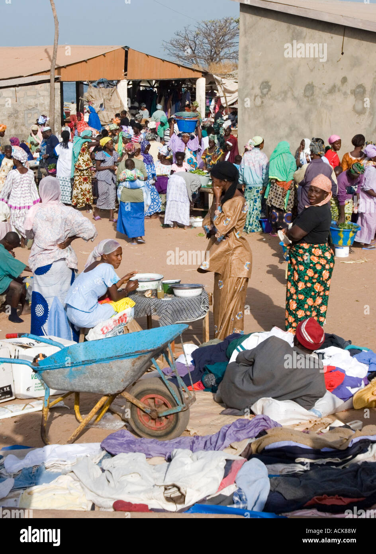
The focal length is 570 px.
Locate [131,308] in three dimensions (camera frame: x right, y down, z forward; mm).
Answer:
(-559, 310, 5652)

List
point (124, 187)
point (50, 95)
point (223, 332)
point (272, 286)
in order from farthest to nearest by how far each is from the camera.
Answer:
point (50, 95) > point (124, 187) > point (272, 286) > point (223, 332)

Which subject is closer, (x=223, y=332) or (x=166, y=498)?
(x=166, y=498)

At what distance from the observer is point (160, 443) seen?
417cm

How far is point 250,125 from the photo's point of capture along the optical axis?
535 inches

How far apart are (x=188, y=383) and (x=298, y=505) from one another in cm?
229

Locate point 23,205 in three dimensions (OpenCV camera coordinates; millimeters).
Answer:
(-3064, -1323, 10602)

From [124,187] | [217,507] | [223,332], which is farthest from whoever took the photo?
[124,187]

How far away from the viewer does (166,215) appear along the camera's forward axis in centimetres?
1295

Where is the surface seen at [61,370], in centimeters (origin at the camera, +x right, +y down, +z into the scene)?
(-91, 67, 411)

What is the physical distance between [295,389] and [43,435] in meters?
2.04

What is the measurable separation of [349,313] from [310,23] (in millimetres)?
7168

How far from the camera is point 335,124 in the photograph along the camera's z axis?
1209cm

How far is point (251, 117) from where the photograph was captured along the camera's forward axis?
13.5 meters

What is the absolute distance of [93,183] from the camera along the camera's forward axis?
50.4 ft

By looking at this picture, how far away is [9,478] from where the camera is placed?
3.66 meters

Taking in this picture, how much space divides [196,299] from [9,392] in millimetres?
2089

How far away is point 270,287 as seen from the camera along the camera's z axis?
931 cm

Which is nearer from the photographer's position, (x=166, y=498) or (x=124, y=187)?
(x=166, y=498)

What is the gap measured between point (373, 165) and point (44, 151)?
8992 mm

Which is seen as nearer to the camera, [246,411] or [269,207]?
[246,411]

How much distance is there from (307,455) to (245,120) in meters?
11.0

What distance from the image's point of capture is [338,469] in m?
3.65
